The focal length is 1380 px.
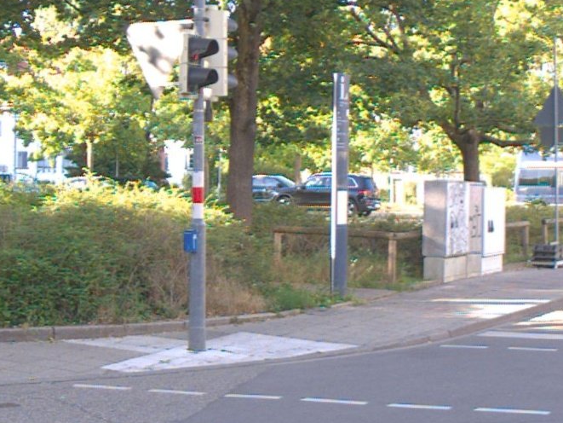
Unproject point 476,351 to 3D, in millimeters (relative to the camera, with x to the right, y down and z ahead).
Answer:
(1898, 1302, 13547)

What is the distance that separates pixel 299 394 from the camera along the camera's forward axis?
10549 millimetres

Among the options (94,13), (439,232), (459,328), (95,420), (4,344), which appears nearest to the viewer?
(95,420)

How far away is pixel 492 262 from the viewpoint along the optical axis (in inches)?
914

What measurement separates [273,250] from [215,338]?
25.8 feet

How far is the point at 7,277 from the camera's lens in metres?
13.6

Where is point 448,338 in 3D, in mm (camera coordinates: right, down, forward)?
(1788, 1295, 14922)

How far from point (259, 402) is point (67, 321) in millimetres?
4153

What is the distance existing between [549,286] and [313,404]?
11.5 metres

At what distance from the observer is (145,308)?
47.1ft

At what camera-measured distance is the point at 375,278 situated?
20.4 metres

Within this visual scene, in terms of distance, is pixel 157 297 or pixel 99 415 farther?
pixel 157 297

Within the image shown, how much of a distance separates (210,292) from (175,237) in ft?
2.38

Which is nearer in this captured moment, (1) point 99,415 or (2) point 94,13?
(1) point 99,415

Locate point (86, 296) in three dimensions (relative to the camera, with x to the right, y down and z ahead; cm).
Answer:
(-198, 82, 1388)

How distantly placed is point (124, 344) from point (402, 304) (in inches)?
207

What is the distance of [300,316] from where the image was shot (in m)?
15.7

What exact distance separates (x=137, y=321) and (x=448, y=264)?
26.0 ft

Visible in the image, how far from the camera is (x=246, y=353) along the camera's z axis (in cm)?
1318

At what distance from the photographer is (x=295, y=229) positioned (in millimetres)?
20899

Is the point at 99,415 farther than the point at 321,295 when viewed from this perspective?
No

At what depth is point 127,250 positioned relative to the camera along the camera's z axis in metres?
14.4

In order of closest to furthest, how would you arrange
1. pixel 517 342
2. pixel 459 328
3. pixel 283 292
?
pixel 517 342 < pixel 459 328 < pixel 283 292
